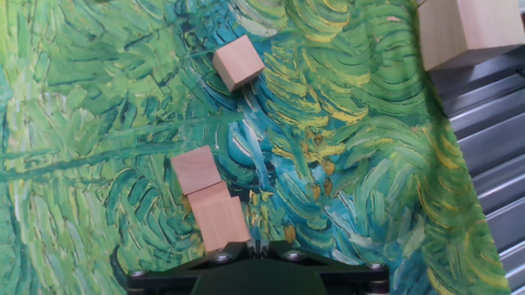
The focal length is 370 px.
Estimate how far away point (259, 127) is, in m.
0.321
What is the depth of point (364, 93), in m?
0.342
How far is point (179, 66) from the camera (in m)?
0.311
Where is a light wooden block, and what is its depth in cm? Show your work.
Location: (219, 216)
Opposite edges: (200, 229), (243, 216)
Span in pixels = sqrt((243 - 200)^2 + (229 - 216)^2) = 45 px
Real span ≈ 3.3 cm
Depth = focal length * real span / span in pixels = 370 * 3.3 / 45 = 27.1 cm
